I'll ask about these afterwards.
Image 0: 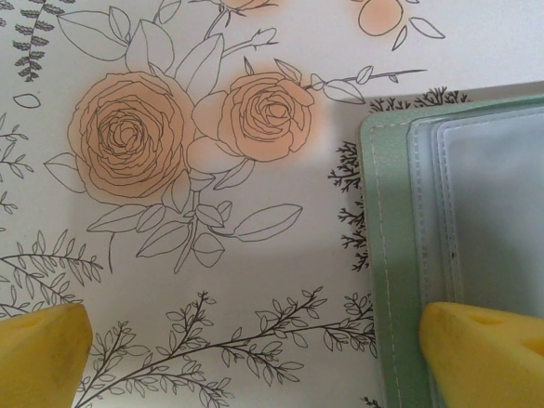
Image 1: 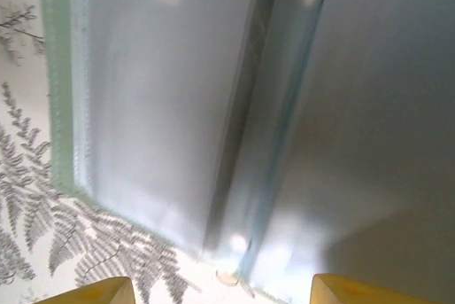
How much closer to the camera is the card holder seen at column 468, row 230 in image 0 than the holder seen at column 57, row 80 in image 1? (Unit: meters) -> 0.032 meters
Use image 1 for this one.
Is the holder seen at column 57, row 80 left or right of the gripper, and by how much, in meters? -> 0.059 meters left
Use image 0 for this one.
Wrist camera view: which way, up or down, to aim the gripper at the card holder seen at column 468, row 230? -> up
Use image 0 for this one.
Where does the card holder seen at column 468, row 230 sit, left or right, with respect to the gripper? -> right
